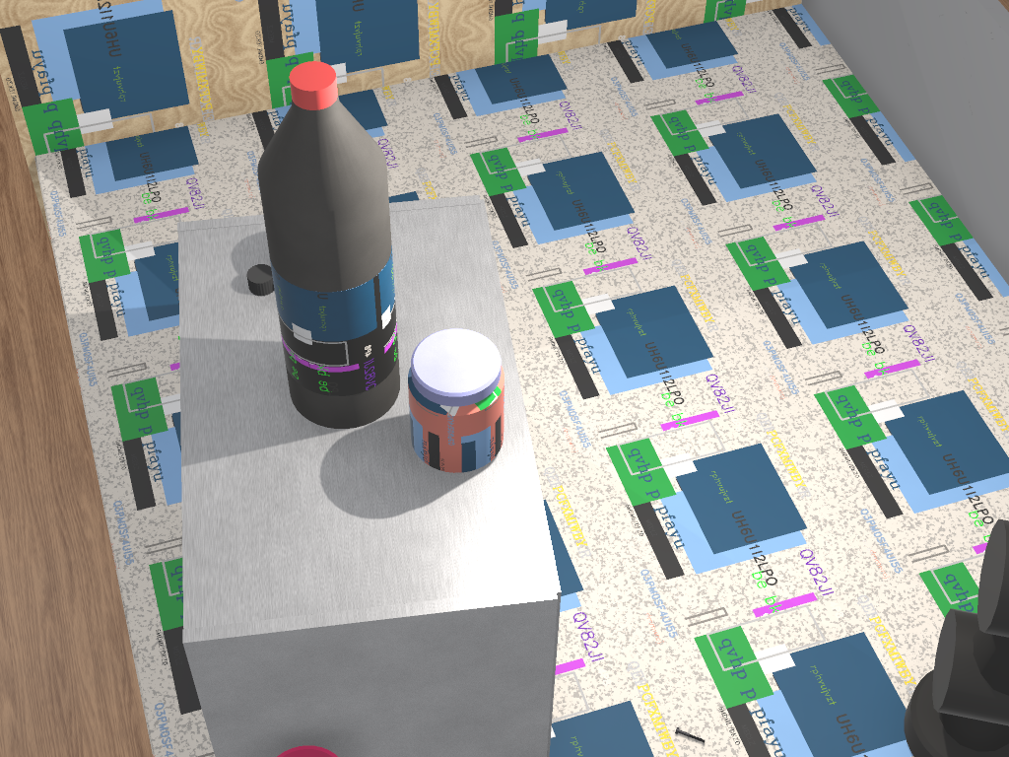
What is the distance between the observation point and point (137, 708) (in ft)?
7.742

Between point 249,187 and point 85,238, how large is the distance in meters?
0.191

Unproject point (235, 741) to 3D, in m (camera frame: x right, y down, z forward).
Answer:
(-0.209, 0.281, 1.206)

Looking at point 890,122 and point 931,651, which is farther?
point 890,122

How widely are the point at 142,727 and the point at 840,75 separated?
138.0 centimetres

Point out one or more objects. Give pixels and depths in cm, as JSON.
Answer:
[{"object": "cap", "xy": [260, 280], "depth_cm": 129.3}, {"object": "bottle", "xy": [331, 256], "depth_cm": 106.8}]

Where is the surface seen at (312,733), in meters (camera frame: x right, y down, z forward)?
(-0.149, 0.277, 1.214)

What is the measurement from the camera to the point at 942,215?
175.0 cm

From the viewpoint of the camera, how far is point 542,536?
1.149 m

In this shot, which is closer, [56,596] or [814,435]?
[814,435]

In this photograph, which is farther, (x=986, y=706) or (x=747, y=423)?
(x=747, y=423)

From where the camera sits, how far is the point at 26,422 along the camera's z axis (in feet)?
8.900

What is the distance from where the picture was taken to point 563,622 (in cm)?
140.3

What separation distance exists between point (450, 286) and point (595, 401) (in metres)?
0.309

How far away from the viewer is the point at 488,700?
3.982ft

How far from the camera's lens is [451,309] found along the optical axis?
1.295m

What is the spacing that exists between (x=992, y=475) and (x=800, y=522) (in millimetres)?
203

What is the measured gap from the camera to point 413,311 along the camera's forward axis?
1.293 metres
